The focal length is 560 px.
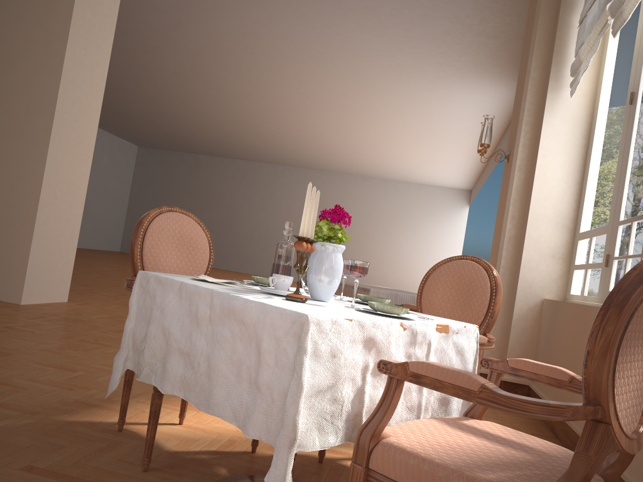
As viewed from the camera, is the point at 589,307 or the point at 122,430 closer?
the point at 122,430

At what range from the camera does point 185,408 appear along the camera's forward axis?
242cm

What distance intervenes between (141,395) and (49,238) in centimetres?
300

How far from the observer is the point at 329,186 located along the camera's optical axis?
19.4m

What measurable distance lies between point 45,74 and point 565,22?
443 cm

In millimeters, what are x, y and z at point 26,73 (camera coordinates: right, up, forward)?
(-2671, 1577, 5045)

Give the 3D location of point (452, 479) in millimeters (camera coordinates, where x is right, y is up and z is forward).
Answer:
(259, -458, 1100)

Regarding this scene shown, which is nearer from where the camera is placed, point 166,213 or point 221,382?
point 221,382

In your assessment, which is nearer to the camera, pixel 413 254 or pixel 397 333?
pixel 397 333

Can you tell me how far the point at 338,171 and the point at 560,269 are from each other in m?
15.3

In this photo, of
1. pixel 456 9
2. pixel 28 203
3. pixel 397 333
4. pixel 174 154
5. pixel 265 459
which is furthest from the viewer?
pixel 174 154

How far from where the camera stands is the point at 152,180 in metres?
20.6

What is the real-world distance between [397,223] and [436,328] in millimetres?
17558

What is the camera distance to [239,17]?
25.6 ft

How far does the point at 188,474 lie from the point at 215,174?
18942 millimetres

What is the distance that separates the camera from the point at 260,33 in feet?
27.0

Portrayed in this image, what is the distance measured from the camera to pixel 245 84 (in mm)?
10881

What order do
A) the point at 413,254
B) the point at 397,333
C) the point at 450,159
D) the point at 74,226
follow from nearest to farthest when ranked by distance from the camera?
the point at 397,333 → the point at 74,226 → the point at 450,159 → the point at 413,254

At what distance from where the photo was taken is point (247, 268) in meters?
19.8

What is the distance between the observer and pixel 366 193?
756 inches

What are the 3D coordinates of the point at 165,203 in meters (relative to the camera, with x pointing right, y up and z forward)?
(-5.75, 1.65, 20.51)

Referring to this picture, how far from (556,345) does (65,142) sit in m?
4.50

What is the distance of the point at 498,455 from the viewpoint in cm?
125
